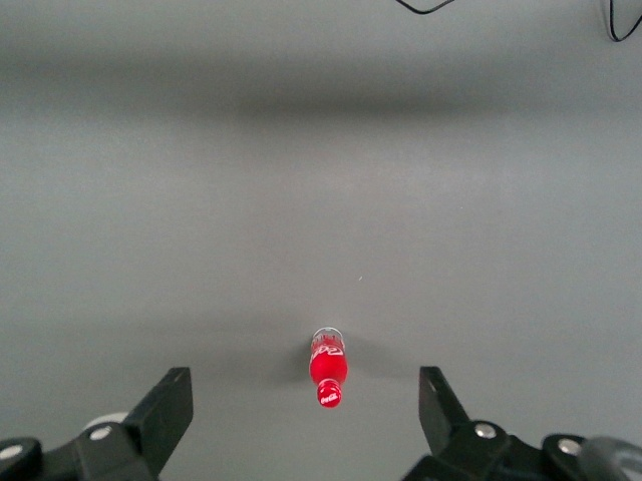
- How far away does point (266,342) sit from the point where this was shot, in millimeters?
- approximately 632 mm
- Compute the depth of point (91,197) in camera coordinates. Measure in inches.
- approximately 24.2 in
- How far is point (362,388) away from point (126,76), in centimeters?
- approximately 60.3 cm
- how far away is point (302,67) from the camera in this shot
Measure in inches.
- approximately 23.7 in
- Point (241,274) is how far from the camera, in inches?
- approximately 24.6 in
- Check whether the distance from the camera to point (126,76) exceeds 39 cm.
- yes
